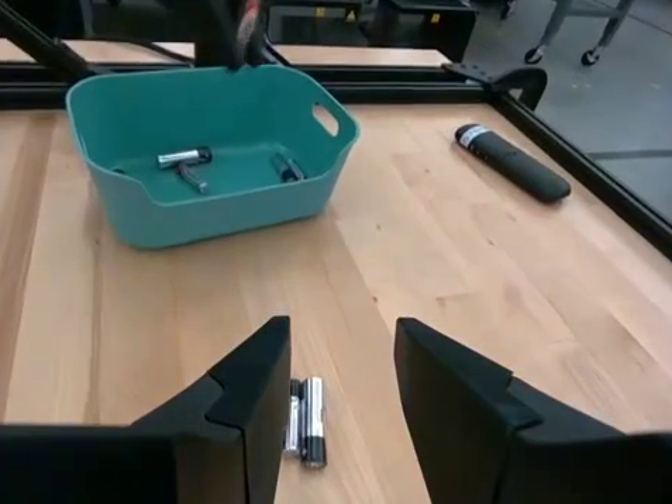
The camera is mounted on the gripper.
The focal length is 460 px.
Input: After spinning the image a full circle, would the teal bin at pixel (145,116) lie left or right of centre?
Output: left
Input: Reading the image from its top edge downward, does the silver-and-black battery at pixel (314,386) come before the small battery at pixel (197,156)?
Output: no
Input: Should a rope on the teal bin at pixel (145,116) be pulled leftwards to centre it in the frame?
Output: no
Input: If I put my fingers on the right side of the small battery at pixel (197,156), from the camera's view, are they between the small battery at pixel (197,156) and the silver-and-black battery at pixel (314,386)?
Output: yes
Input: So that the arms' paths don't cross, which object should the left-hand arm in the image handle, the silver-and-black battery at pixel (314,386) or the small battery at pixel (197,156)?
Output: the small battery
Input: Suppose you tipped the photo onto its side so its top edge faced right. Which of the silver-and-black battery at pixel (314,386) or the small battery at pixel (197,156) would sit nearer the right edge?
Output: the small battery
